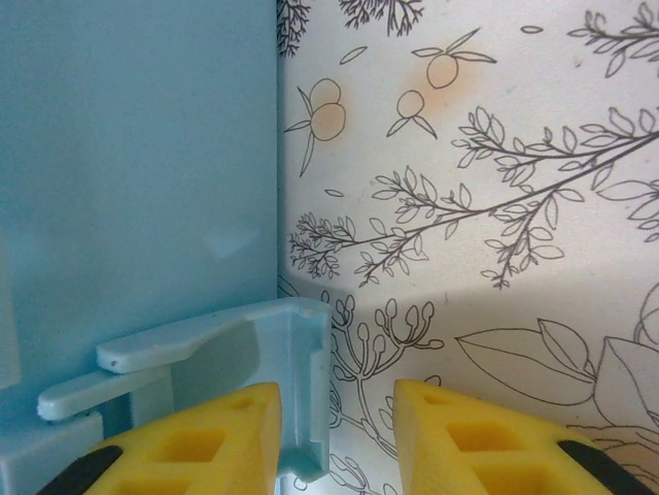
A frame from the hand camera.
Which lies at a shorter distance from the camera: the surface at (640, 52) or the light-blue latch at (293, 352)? the surface at (640, 52)
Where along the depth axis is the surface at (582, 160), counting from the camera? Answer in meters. 0.069 m
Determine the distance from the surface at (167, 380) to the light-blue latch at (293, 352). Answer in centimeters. 3.2 cm
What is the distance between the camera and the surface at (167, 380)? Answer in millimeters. 82 mm
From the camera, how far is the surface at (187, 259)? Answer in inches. 3.7 in
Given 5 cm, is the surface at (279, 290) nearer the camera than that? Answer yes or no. no
